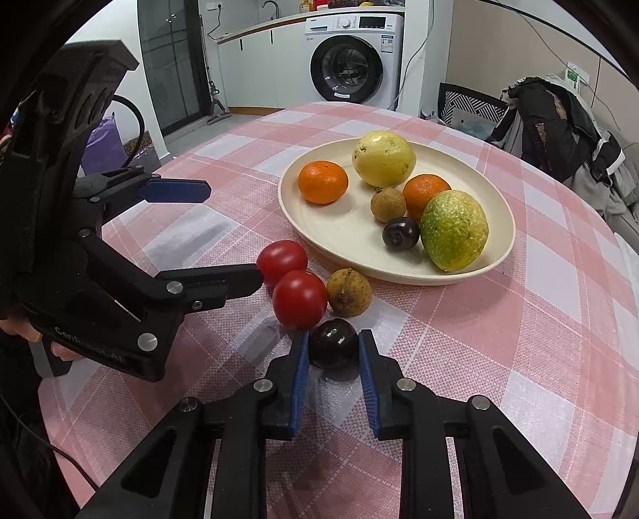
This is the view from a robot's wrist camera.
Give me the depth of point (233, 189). Around 24.2 cm.
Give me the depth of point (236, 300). Around 15.1 cm.
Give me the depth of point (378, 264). Around 16.0 cm.
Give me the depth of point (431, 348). Around 12.3 cm.
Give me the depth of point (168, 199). Around 15.8 cm.
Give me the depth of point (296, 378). Around 8.0 cm.
